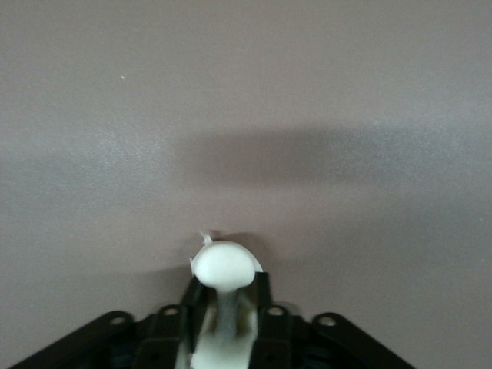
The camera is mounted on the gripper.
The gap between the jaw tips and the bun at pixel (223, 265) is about 30 mm.
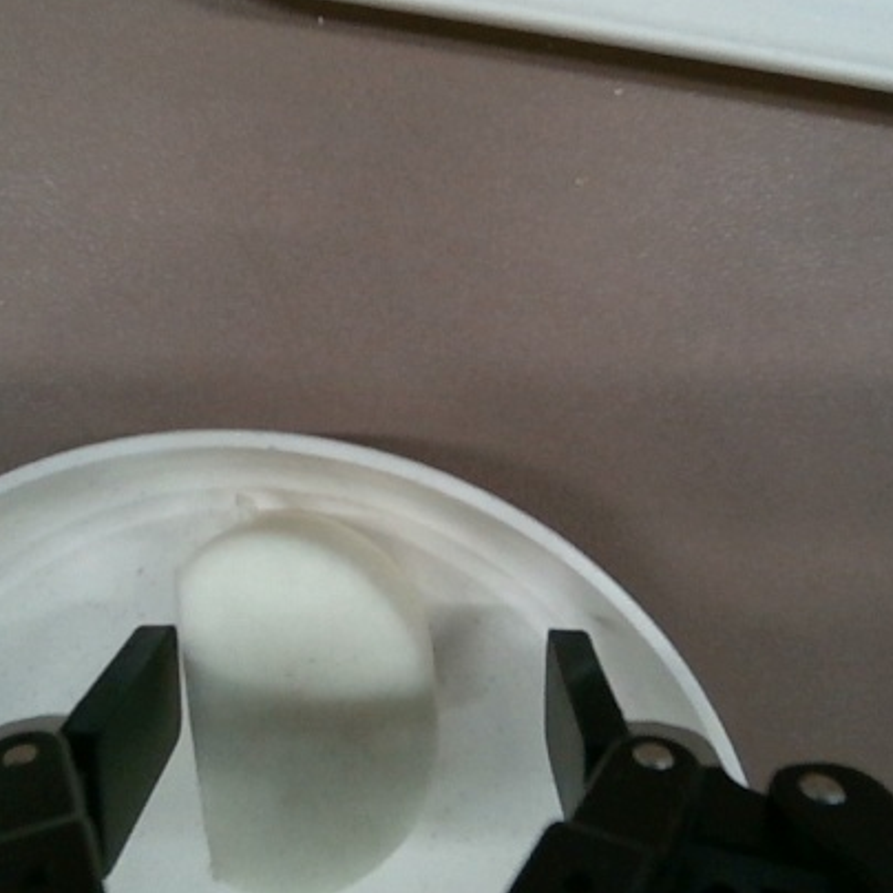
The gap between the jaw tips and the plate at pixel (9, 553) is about 74 mm.
